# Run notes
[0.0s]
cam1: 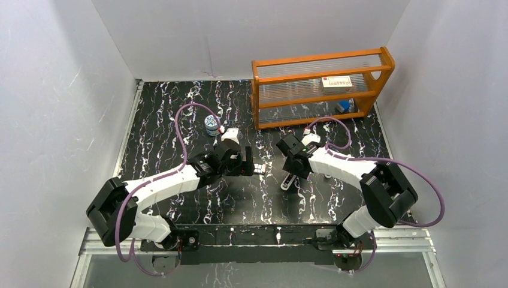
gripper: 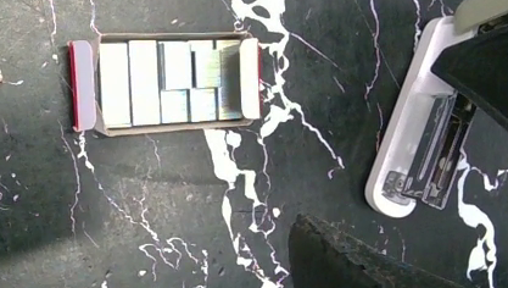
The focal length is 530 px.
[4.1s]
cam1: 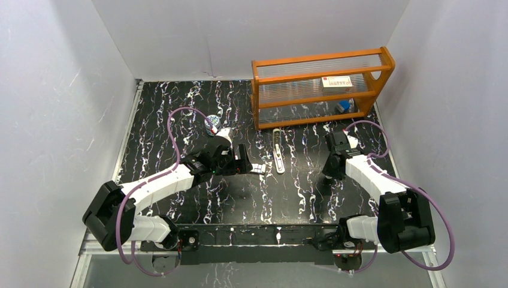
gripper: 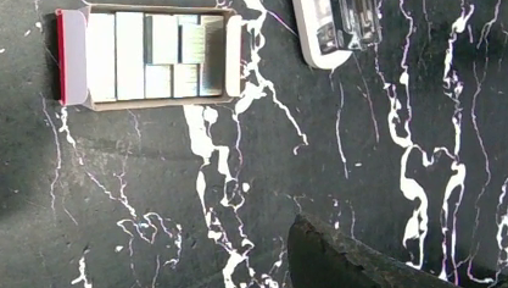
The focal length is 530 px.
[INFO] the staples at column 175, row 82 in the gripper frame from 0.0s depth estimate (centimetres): 22
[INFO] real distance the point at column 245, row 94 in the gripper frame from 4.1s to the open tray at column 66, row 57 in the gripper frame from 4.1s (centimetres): 10
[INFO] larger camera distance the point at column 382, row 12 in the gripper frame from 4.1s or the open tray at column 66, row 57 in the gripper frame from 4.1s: point at column 382, row 12 in the gripper frame from 4.1s
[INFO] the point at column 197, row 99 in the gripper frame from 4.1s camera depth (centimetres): 23
